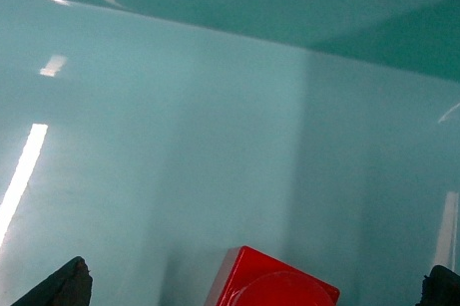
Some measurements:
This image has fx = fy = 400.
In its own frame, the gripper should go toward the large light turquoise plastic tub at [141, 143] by 37 mm left and 12 mm up.
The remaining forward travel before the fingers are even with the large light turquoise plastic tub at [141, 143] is 59 mm.
